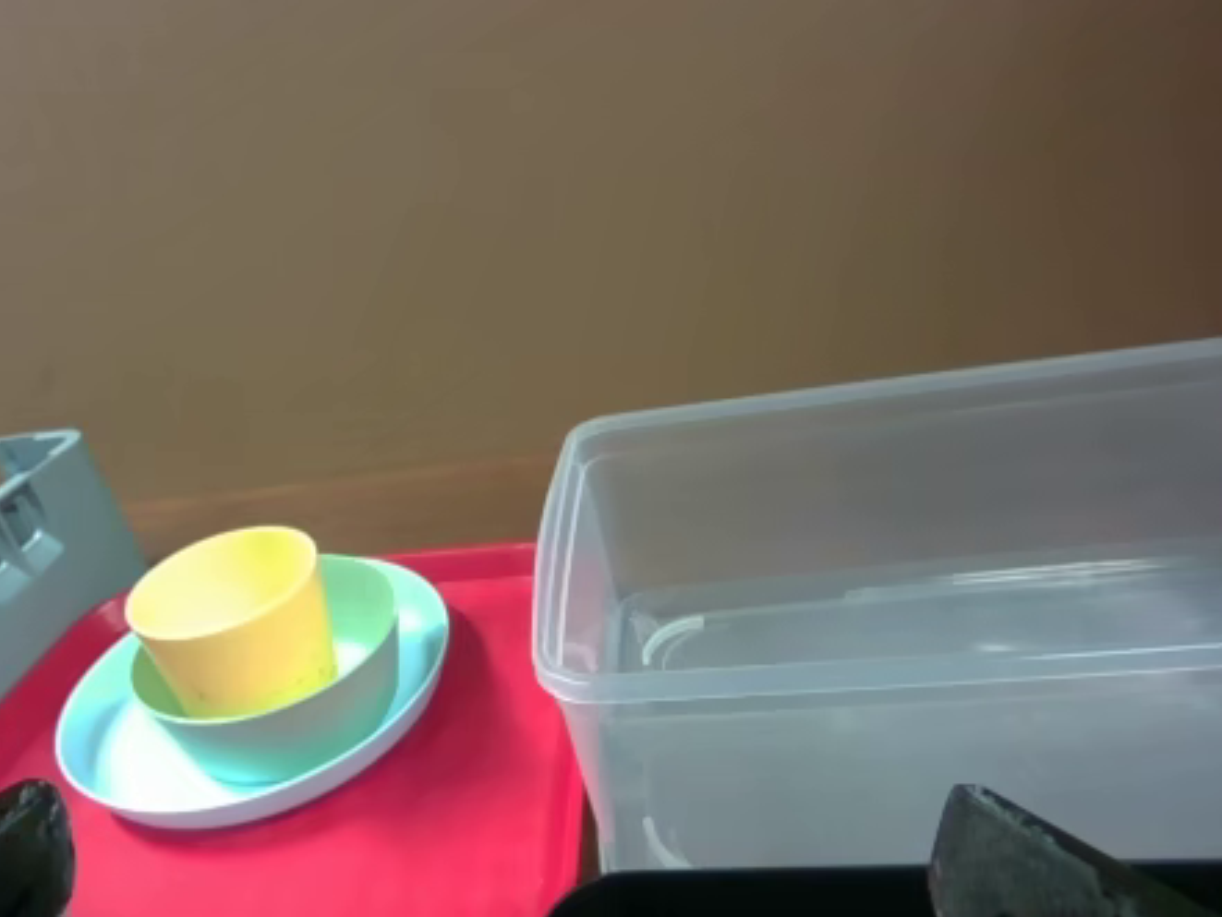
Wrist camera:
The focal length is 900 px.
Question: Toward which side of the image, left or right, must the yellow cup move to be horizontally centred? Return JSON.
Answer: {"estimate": "right"}

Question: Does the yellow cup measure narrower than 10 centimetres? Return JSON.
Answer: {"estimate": true}

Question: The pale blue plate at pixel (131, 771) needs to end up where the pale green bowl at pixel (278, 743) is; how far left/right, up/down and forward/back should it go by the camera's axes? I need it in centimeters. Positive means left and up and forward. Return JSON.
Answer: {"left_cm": -7.6, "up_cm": 2.6, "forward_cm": -4.7}

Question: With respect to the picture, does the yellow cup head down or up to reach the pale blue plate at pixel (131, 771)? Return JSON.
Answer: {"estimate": "down"}

